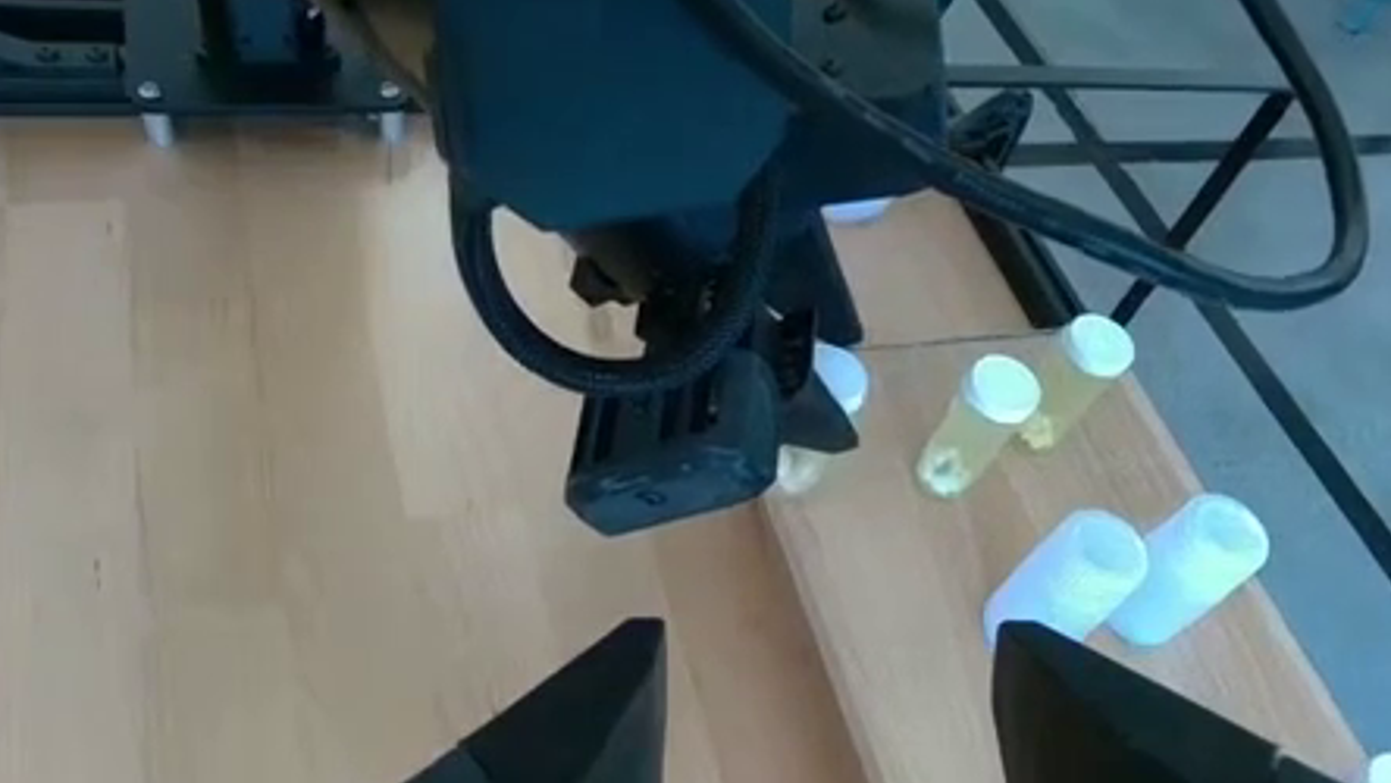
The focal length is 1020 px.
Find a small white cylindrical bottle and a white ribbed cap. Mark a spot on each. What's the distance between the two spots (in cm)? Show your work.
Small white cylindrical bottle: at (1210, 543), depth: about 34.8 cm
White ribbed cap: at (1000, 386), depth: about 36.5 cm
Gap across the image: about 8.8 cm
Depth gap = 36.5 - 34.8 = 1.7 cm
Straight-line distance = sqrt(gap across the image^2 + depth gap^2) = sqrt(8.8^2 + 1.7^2) = 9.0 cm
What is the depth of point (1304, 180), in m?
2.344
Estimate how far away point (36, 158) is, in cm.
46.1
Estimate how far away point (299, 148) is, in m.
0.501
